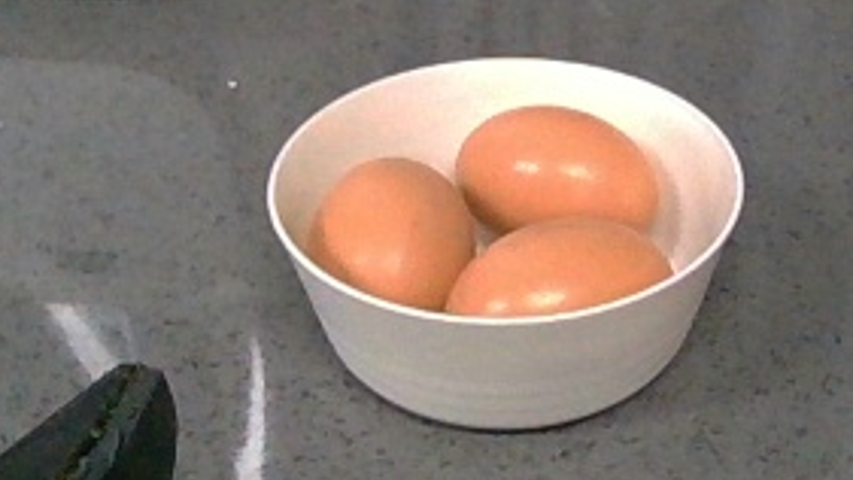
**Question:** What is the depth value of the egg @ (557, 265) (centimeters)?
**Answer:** 27.6 cm

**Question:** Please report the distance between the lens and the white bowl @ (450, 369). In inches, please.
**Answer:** 10.7 in

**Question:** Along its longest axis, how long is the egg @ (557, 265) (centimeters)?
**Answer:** 4.9 cm

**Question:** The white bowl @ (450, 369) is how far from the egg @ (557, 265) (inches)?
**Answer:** 1.3 in

